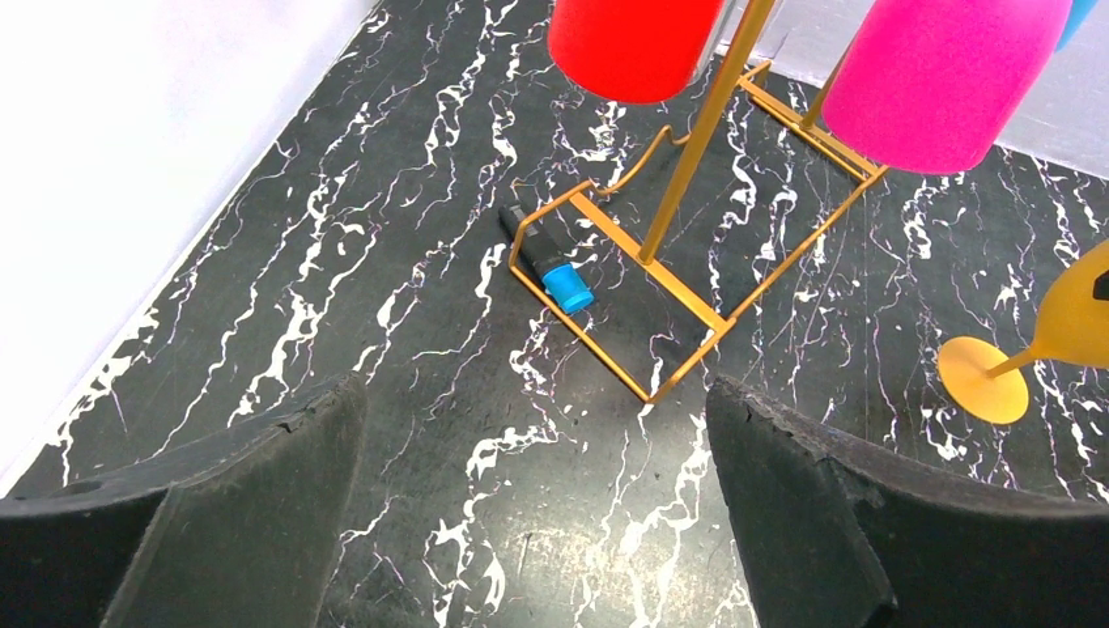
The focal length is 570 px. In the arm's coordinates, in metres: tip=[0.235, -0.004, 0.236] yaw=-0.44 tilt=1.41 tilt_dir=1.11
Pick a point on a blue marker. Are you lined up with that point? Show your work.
Blue marker: pixel (564, 284)
Going straight down, the gripper lands at: (483, 535)
Gap right in the image: about 0.048 m
Gap up in the image: about 0.174 m
Image right, in the arm's axes = (cos(yaw), sin(yaw)) = (cos(-0.44), sin(-0.44)) = (0.905, -0.426)
Image up, in the arm's axes = (-sin(yaw), cos(yaw)) = (0.426, 0.905)
Move = gap right * image right + gap up * image up = 0.048 * (0.905, -0.426) + 0.174 * (0.426, 0.905) = (0.118, 0.137) m
New position = tip + move = (0.235, -0.004) + (0.118, 0.137) = (0.353, 0.133) m
Length of the move = sqrt(0.118^2 + 0.137^2) = 0.181 m
Lined up (within 0.02 m)? 0.181 >= 0.02, so no
